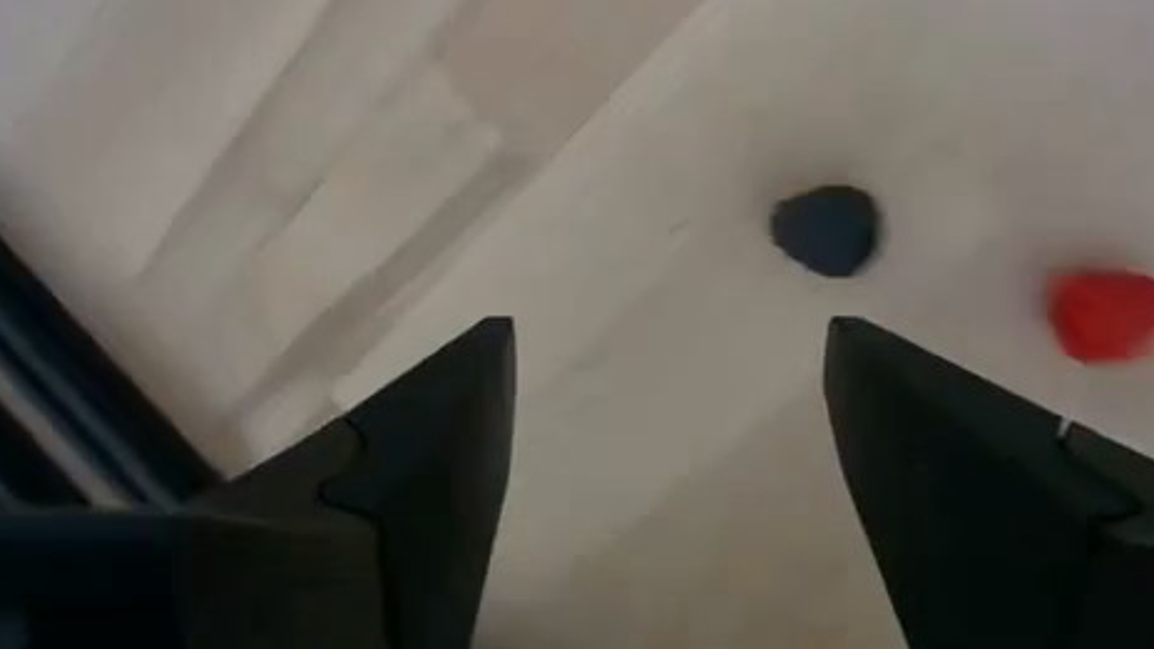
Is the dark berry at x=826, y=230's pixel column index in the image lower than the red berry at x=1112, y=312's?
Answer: Yes.
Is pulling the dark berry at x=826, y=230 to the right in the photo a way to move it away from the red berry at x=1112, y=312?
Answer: No.
